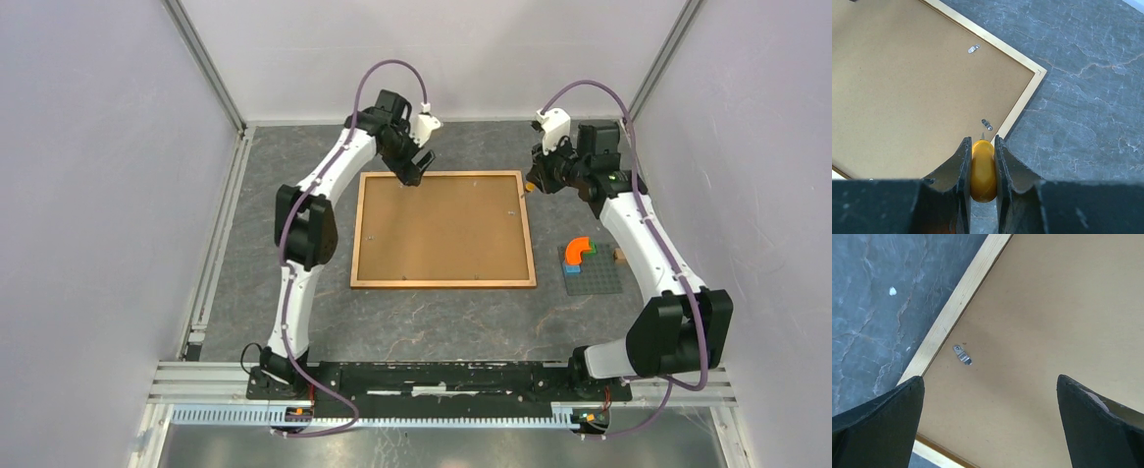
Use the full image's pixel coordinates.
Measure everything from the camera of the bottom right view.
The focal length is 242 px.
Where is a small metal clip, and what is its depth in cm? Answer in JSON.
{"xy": [962, 354], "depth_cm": 22.6}
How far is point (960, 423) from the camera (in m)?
0.246
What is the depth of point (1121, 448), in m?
0.074
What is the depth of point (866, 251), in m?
0.209
